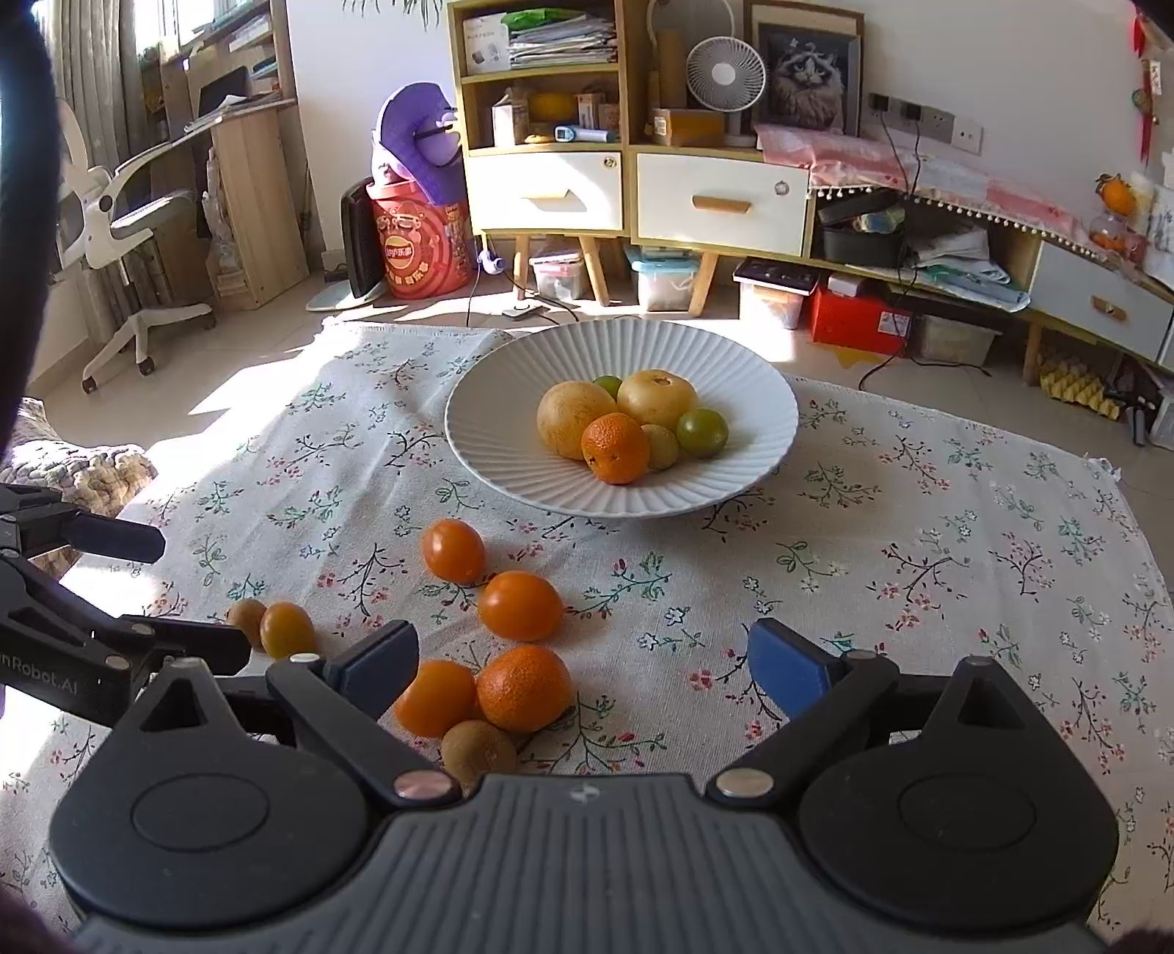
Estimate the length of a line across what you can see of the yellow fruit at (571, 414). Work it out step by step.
Real size ~ 4.7 cm
Opposite edges: (548, 449), (593, 382)
Apparent size = sqrt((593 - 548)**2 + (449 - 382)**2) = 81 px
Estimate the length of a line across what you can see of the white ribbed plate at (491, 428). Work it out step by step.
Real size ~ 20.4 cm
Opposite edges: (445, 418), (797, 418)
Apparent size = 797 - 445 = 352 px
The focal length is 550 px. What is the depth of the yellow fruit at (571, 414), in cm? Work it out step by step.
Depth = focal length * real size / apparent size = 550 * 4.7 / 81 = 31.9 cm
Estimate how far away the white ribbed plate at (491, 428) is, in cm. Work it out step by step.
Depth = focal length * real size / apparent size = 550 * 20.4 / 352 = 31.9 cm
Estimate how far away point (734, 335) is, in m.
1.135
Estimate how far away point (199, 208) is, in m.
1.294
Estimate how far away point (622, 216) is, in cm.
107.6
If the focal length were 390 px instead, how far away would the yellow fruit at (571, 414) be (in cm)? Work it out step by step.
Depth = focal length * real size / apparent size = 390 * 4.7 / 81 = 22.6 cm
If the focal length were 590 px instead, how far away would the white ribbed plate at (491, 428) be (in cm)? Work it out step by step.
Depth = focal length * real size / apparent size = 590 * 20.4 / 352 = 34.2 cm
